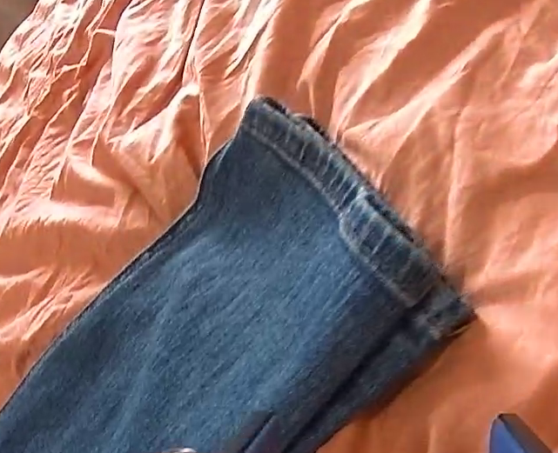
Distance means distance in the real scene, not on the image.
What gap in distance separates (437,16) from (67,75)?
0.49 metres

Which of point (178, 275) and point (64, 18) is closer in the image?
point (178, 275)

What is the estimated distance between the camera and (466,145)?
0.27 meters

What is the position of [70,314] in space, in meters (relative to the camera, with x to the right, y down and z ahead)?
(-0.146, 0.058, 0.435)

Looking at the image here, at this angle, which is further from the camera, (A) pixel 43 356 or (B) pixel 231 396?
(A) pixel 43 356

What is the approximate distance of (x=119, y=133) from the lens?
461 millimetres

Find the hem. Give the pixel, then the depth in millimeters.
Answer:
(385,227), 260 millimeters

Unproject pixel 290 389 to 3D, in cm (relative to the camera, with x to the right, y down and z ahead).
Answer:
(0.4, 6.3, 24.7)

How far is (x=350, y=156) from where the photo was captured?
31.7cm

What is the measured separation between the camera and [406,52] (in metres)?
0.32

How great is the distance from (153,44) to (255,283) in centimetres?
30.9

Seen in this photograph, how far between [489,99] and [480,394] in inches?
5.13

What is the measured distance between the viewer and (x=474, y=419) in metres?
0.20

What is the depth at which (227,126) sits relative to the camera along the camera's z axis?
0.40 meters

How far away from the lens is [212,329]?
1.046 feet

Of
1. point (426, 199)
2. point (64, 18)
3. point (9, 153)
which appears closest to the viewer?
point (426, 199)

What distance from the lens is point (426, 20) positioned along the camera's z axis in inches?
12.37

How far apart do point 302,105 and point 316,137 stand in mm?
58
